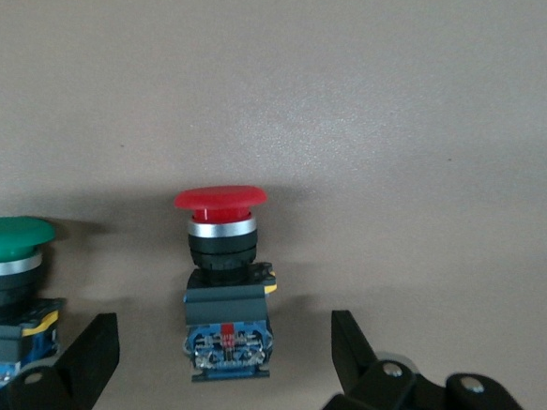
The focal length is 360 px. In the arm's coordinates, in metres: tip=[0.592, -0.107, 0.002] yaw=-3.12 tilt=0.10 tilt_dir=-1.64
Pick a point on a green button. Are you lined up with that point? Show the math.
Green button: pixel (2, 274)
Where the gripper would land: (224, 318)
Gap right in the image ~ -0.090 m
Gap up in the image ~ 0.025 m
Image right, in the arm's axes = (cos(yaw), sin(yaw)) = (cos(-3.12), sin(-3.12)) = (-1.000, -0.022)
Image up, in the arm's axes = (-sin(yaw), cos(yaw)) = (0.022, -1.000)
Move = gap right * image right + gap up * image up = -0.090 * (-1.000, -0.022) + 0.025 * (0.022, -1.000) = (0.091, -0.023) m
Target = tip + move = (0.592, -0.107) + (0.091, -0.023) = (0.683, -0.130) m
Length of the move = sqrt(0.091**2 + (-0.023)**2) = 0.094 m
Lined up (within 0.02 m)? 0.094 >= 0.02, so no
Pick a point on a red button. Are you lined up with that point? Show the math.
Red button: pixel (221, 269)
Where the gripper would land: (224, 318)
Gap right in the image ~ 0.000 m
Gap up in the image ~ 0.024 m
Image right, in the arm's axes = (cos(yaw), sin(yaw)) = (cos(-3.12), sin(-3.12)) = (-1.000, -0.022)
Image up, in the arm's axes = (-sin(yaw), cos(yaw)) = (0.022, -1.000)
Move = gap right * image right + gap up * image up = 0.000 * (-1.000, -0.022) + 0.024 * (0.022, -1.000) = (0.001, -0.024) m
Target = tip + move = (0.592, -0.107) + (0.001, -0.024) = (0.593, -0.131) m
Length of the move = sqrt(0.001**2 + (-0.024)**2) = 0.024 m
Lined up (within 0.02 m)? 0.024 >= 0.02, so no
